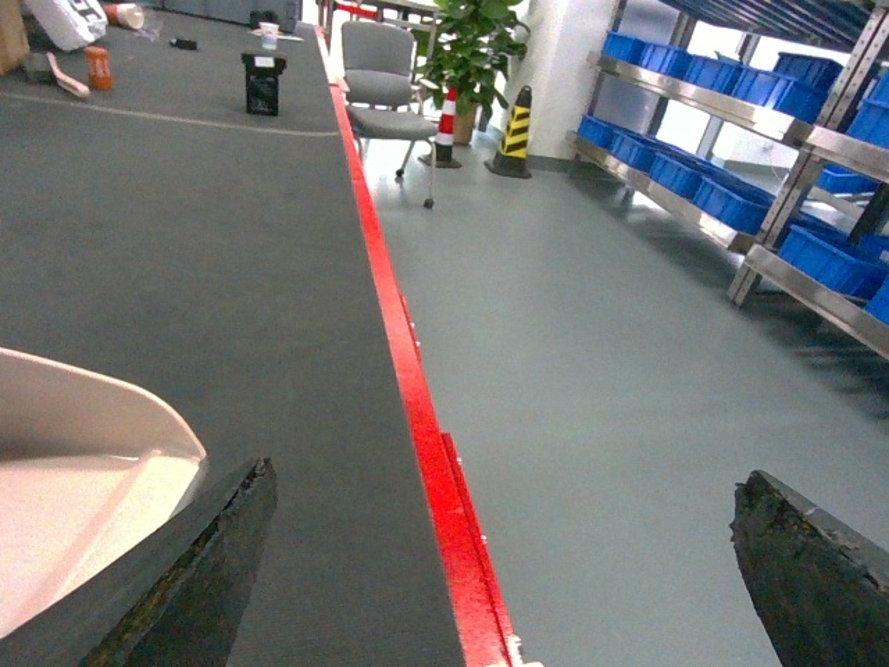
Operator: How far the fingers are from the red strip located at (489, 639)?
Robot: around 12.8 inches
